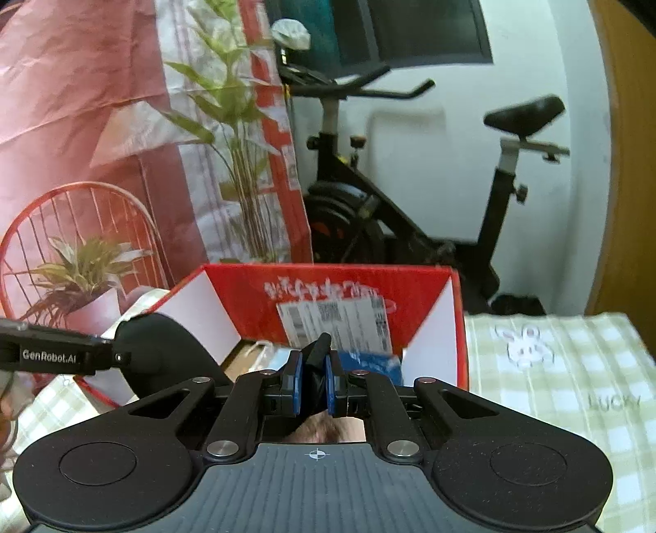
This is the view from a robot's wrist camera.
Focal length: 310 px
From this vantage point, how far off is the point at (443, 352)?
About 21.6 cm from the camera.

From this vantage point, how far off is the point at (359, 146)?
About 90.9 cm from the camera.

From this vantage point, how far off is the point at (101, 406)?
About 19.4 cm from the camera.

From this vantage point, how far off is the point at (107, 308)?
About 56.6 cm from the camera.

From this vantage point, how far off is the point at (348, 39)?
About 108.6 cm from the camera.

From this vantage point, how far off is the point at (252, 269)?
About 35.7 cm from the camera.

